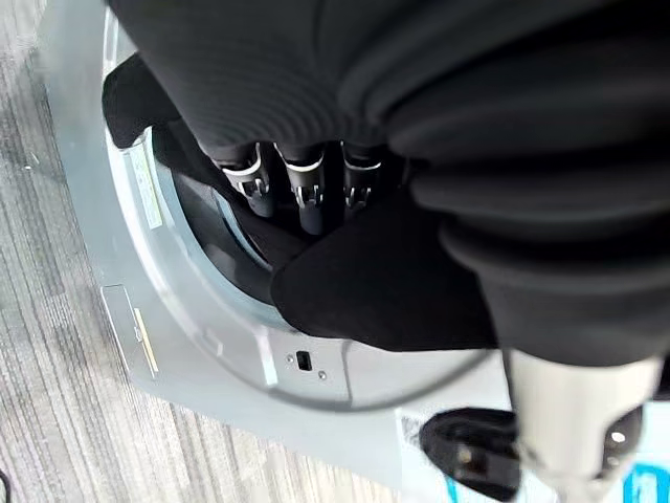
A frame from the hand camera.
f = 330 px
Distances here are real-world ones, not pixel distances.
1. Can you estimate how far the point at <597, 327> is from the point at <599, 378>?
1.3 centimeters.
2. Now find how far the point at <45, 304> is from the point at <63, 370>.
10.1 centimeters.
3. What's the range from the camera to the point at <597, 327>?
6.2 centimeters.
